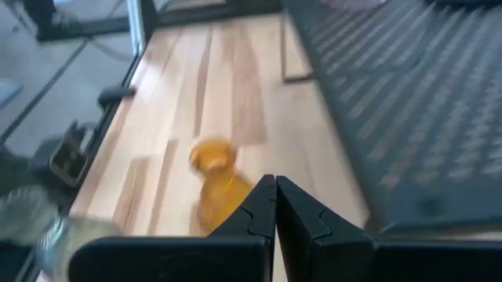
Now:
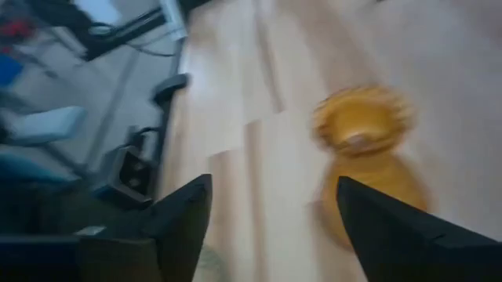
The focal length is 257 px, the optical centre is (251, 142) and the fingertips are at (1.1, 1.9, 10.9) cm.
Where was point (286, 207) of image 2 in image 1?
[179, 202]
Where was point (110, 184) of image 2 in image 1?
[48, 165]
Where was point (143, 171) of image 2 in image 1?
[76, 159]
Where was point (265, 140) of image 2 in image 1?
[179, 155]
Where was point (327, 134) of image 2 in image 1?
[198, 163]
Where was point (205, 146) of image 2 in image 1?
[133, 150]
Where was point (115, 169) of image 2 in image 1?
[53, 154]
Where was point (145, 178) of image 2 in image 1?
[76, 165]
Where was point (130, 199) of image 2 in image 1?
[62, 181]
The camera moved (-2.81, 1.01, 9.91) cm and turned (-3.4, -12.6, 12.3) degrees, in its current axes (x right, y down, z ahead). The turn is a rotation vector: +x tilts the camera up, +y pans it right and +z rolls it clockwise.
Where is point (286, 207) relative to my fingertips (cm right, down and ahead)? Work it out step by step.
In image 1: (179, 202)
Lens distortion: small
Without the rotation = (179, 202) rotated by (3.4, 12.6, -12.3) degrees = (249, 192)
Shift in x = 249 − 286 = -37 px
Pixels from centre = 249 − 251 = -2 px
Depth = (focal length × move right − pixels from centre × move ahead) ÷ shift = (257 × (-2.81) − (-2) × 9.91) ÷ (-37) = (-722.17 − (-19.82)) ÷ (-37) = -702.35 ÷ (-37) = 19.0 cm
Right of the camera = (x − centre x) × depth ÷ focal length = (286 − 251) × 19.0 ÷ 257 = 2.6 cm
Down from the camera = (y − centre y) × depth ÷ focal length = (207 − 142) × 19.0 ÷ 257 = 4.8 cm
Offset = (right, down, depth) − fingertips = (2.6, 4.8, 19.0) − (1.1, 1.9, 10.9) = (1.5, 2.9, 8.1) cm
Is that point where the fingertips would close? no
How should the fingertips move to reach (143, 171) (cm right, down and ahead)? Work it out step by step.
In image 1: (76, 159)
Lens distortion: small, but there's too little parallax to triangulate reliably
Depth ≈ 24.2 cm
Right of the camera = (x − centre x) × depth ÷ focal length = (143 − 251) × 24.2 ÷ 257 = -10.2 cm
Down from the camera = (y − centre y) × depth ÷ focal length = (171 − 142) × 24.2 ÷ 257 = 2.7 cm
Offset = (right, down, depth) − fingertips = (-10.2, 2.7, 24.2) − (1.1, 1.9, 10.9) = (-11.3, 0.8, 13.3) cm
Is that point where the fingertips would close? no
